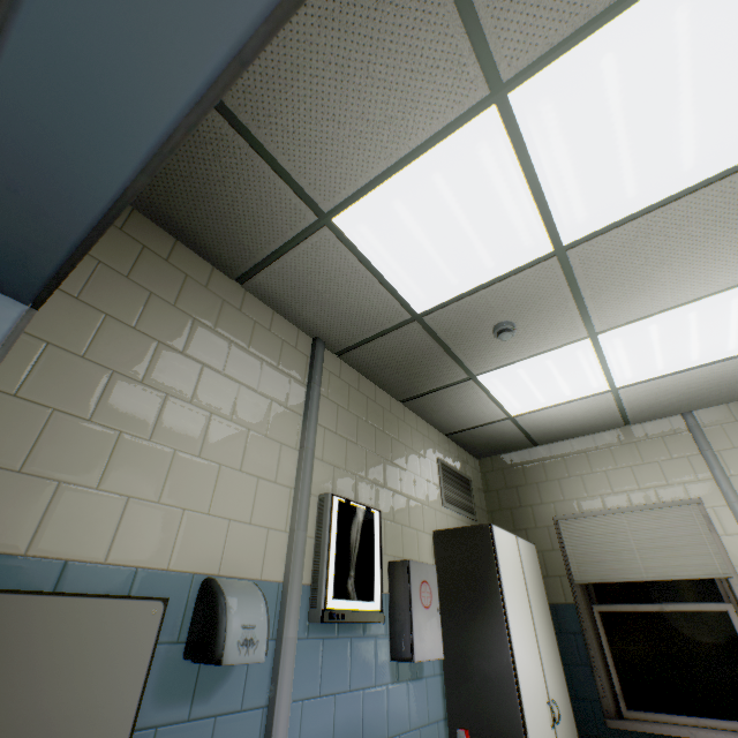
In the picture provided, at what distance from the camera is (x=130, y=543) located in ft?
4.90

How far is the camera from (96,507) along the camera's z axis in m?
1.44

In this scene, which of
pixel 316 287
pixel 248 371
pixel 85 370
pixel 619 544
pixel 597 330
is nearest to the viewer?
pixel 85 370

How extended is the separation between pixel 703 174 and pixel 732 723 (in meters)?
4.12

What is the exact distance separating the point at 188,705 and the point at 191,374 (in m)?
1.42

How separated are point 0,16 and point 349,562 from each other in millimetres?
2508

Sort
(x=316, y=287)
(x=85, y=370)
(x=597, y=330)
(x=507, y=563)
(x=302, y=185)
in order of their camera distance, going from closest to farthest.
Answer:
(x=85, y=370) < (x=302, y=185) < (x=316, y=287) < (x=597, y=330) < (x=507, y=563)

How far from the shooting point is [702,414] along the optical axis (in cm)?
385

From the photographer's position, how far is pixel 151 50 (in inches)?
19.8

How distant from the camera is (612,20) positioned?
54.8 inches

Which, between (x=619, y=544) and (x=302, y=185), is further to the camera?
(x=619, y=544)

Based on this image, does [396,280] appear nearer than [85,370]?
No

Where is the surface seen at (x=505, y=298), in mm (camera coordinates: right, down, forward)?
(950, -493, 2564)

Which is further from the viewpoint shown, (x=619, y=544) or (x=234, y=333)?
(x=619, y=544)

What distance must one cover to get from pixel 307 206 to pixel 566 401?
320cm

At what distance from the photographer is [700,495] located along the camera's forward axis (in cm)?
358

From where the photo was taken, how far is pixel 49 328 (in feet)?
4.97

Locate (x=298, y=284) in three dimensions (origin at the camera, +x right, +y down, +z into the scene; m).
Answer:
(-0.48, -0.57, 2.47)

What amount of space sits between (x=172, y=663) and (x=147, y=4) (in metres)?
1.98

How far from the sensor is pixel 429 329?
9.39ft

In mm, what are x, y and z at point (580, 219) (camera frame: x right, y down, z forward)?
(1184, -835, 2064)

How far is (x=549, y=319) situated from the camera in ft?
9.01

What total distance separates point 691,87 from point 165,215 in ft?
8.41
